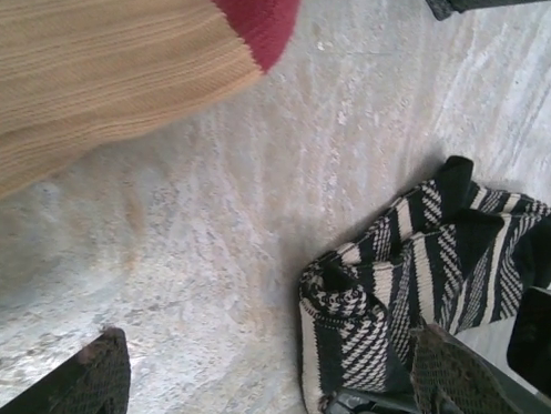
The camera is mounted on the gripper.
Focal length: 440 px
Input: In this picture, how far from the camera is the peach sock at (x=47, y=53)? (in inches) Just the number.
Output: 3.5
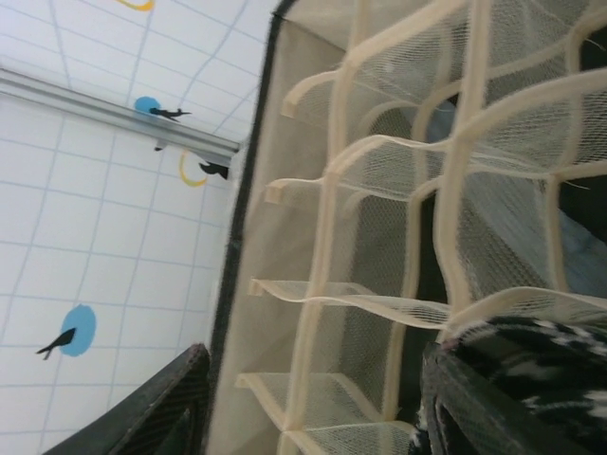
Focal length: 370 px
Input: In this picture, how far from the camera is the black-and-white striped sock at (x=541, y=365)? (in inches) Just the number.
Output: 3.6
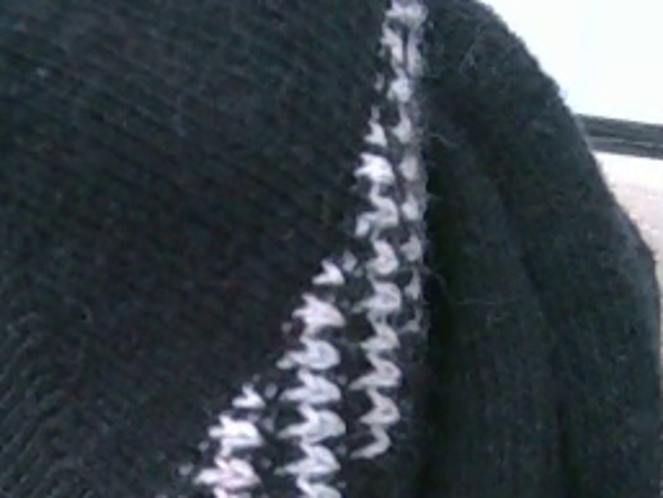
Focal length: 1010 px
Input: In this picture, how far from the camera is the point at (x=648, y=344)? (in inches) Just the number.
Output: 3.1
